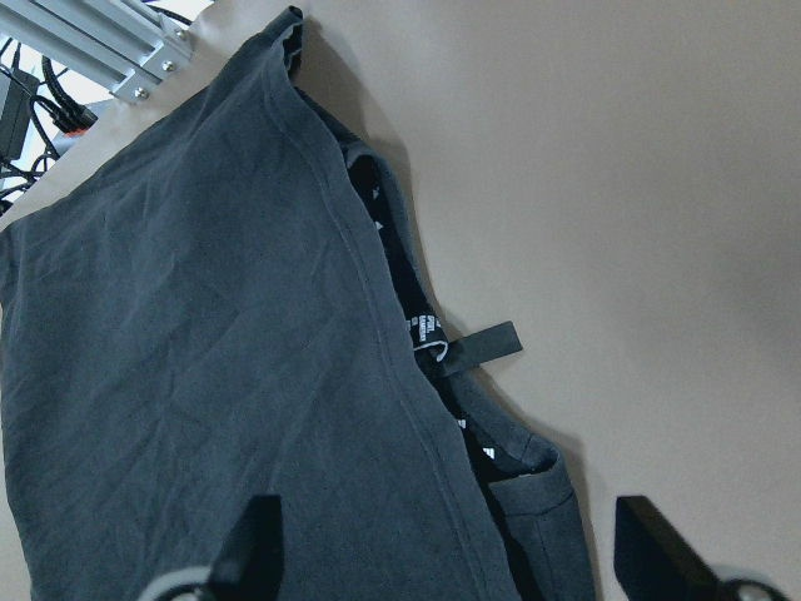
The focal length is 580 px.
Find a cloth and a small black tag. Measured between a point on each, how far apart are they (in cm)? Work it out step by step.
Cloth: pixel (189, 314), depth ≈ 38.7 cm
Small black tag: pixel (482, 344), depth ≈ 28.4 cm
Offset in the image plane ≈ 18.2 cm
Depth offset = 38.7 - 28.4 = 10.3 cm
Total distance = sqrt(offset in the image plane^2 + depth offset^2) = sqrt(18.2^2 + 10.3^2) = 20.9 cm
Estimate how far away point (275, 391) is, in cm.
33.9
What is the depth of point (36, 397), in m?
0.455
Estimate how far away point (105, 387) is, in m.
0.417
